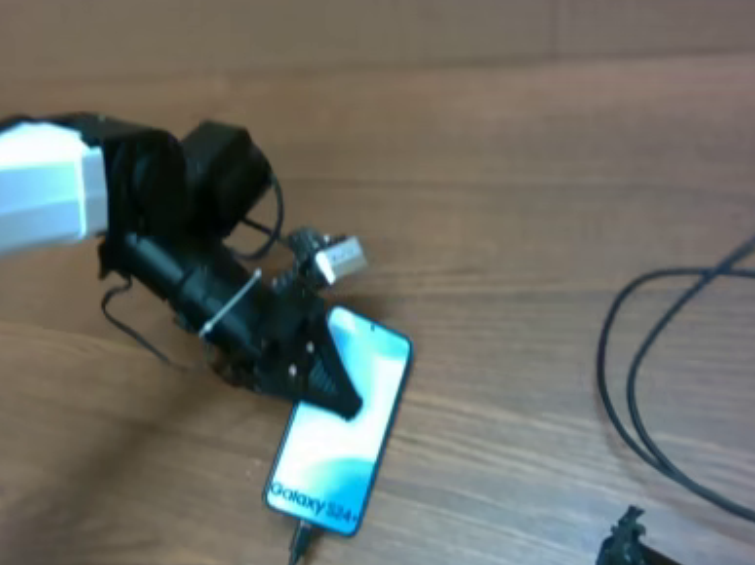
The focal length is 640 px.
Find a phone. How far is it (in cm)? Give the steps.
Pixel: (324, 466)
Opposite edges: (308, 521), (374, 323)
Apparent size = √((374 − 308)² + (521 − 323)²) = 209 px
Actual size ≈ 16.1 cm
Depth = focal length × actual size / apparent size = 640 × 16.1 / 209 = 49.3 cm
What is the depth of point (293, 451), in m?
0.47
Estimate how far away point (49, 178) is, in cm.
32.6
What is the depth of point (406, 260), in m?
0.56
